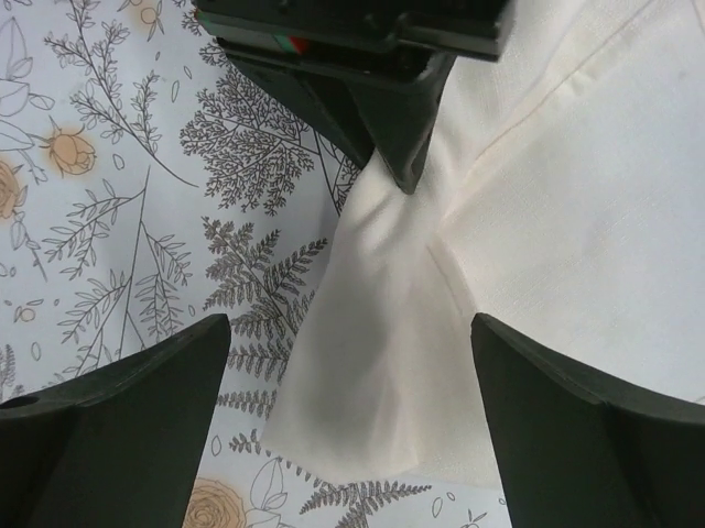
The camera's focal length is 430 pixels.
> Need depth of the napkin at (375, 363) from the camera. [cm] Roughly is fine. Leave out the unit.
18
> Which has more distance from the camera: the spot at pixel (563, 462) or the spot at pixel (625, 195)?
spot at pixel (625, 195)
> Can you tell if the spot at pixel (649, 50) is closer to the camera than the spot at pixel (386, 37)? Answer yes or no.
No.
> What's the distance to the spot at pixel (394, 329) from the camera position, in cm? Roughly is fine. Leave out the unit.
19
> What's the camera depth reading for the spot at pixel (53, 311), in cm? Roughly is fine. Leave out the unit.
19
